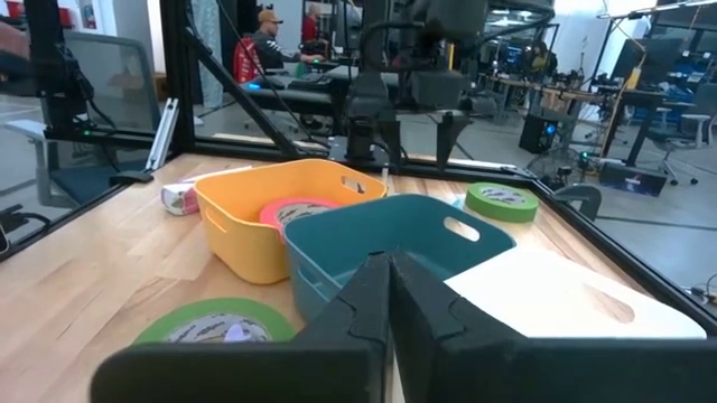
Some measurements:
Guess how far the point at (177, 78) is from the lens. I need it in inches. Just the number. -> 26.8
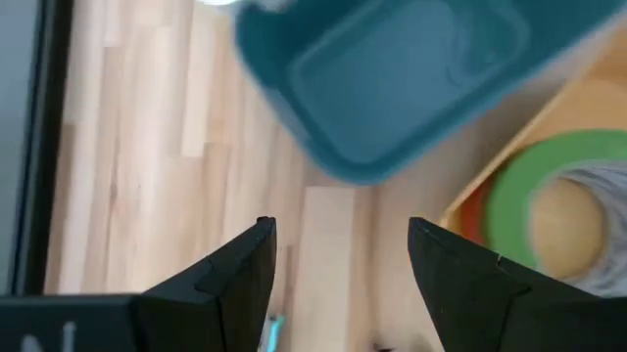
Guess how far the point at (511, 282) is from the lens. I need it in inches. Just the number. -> 2.5
